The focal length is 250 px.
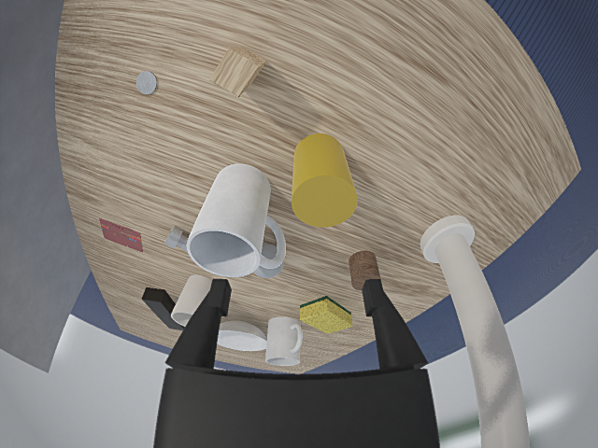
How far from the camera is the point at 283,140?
24.2 centimetres

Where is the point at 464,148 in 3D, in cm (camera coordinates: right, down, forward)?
(19.6, -8.9, 23.6)

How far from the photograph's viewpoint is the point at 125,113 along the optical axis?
0.208 meters

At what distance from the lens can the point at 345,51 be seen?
0.178 meters

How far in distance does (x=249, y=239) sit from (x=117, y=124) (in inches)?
8.48

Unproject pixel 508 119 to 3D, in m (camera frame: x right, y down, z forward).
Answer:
(0.252, -0.125, 0.201)

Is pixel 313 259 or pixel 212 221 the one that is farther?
pixel 313 259

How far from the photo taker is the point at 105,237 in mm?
350

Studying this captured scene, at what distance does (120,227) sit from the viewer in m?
0.331

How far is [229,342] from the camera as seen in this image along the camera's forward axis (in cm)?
57.9

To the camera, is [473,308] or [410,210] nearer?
[473,308]

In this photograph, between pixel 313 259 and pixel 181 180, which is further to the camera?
pixel 313 259

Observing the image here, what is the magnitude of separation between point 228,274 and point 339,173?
142mm

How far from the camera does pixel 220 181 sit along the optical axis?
0.786 feet

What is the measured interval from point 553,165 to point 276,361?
665 mm

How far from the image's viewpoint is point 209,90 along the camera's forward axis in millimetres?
202

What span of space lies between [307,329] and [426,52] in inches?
23.23
